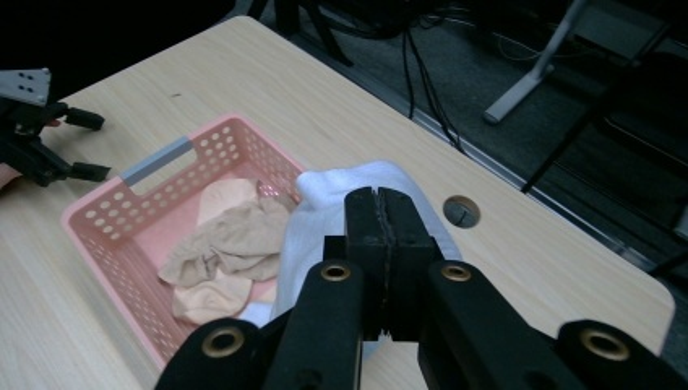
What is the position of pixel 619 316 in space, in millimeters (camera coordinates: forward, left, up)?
(395, -311, -137)

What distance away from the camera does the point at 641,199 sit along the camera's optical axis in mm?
1269

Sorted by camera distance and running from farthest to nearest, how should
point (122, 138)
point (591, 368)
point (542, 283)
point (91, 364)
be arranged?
point (122, 138)
point (542, 283)
point (91, 364)
point (591, 368)

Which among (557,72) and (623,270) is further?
(557,72)

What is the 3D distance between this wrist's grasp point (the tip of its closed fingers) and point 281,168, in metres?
0.315

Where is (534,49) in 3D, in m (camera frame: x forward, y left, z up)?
(1.702, -0.929, 0.704)

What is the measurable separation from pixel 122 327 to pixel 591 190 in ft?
4.853

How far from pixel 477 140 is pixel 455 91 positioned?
0.277 metres

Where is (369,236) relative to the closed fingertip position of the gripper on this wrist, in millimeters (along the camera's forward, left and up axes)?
(-28, 3, -3)

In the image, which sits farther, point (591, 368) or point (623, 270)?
point (623, 270)

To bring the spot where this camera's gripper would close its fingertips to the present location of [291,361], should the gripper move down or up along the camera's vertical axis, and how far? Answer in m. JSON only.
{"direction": "down", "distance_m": 0.018}

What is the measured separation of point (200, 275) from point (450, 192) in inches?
12.77

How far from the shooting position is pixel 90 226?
359mm

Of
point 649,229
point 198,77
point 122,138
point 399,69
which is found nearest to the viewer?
point 122,138

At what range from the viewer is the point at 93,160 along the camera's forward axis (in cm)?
47.6

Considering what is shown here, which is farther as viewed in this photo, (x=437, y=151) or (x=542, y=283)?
(x=437, y=151)

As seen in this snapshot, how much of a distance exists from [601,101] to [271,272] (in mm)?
986

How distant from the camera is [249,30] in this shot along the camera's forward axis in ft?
2.105

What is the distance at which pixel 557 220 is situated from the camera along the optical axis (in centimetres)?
45.9

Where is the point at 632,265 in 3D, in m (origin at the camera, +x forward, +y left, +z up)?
(0.429, -0.354, -0.087)

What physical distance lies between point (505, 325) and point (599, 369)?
1.4 centimetres

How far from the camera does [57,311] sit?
1.204 feet

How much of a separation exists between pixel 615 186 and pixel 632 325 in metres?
1.149

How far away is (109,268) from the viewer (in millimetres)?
335

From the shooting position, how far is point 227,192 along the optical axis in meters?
0.446

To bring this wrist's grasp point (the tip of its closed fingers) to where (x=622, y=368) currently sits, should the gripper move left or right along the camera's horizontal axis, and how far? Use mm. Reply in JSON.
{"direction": "right", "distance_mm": 33}

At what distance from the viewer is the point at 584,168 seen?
1336 millimetres
